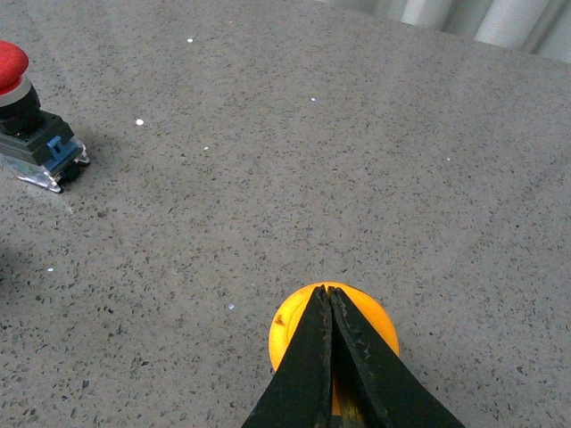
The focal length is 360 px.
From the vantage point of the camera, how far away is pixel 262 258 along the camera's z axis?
7.92 inches

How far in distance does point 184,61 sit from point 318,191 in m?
0.177

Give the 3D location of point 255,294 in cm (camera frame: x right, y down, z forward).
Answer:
(-1.6, 4.1, 18.8)

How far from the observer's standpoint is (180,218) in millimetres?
213

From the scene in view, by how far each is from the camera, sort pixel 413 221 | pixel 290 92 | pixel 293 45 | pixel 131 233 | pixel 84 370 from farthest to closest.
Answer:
pixel 293 45
pixel 290 92
pixel 413 221
pixel 131 233
pixel 84 370

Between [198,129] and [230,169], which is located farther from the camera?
[198,129]

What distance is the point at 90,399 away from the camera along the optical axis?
15.5 cm

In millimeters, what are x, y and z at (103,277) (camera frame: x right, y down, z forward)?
(-97, 32, 187)

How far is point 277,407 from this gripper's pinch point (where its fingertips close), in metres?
0.043

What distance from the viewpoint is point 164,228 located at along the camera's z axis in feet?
0.680

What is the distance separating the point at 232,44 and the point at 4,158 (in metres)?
0.210

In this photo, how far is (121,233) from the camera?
0.204 m

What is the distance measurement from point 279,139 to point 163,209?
0.097m

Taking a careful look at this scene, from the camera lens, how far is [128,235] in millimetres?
203

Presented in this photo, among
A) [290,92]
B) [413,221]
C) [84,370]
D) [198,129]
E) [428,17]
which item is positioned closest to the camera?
[84,370]

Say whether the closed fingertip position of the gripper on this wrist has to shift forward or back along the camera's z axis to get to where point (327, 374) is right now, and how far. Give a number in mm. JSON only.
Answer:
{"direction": "back", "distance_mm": 33}

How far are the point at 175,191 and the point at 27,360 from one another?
114mm

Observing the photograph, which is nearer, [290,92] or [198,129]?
[198,129]

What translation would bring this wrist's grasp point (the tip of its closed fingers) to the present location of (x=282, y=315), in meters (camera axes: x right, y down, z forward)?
(-0.009, 0.007, 0.008)

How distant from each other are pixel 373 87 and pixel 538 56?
197 mm

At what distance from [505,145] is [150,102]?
0.909 ft

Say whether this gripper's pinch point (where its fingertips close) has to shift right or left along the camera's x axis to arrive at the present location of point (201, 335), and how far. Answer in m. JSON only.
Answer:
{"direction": "left", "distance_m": 0.050}

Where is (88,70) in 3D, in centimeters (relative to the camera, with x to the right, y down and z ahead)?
(-16.2, -12.1, 28.9)

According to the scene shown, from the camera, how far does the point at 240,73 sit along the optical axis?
30.2 centimetres

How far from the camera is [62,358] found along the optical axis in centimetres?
16.3

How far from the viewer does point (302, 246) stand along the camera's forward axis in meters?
0.208
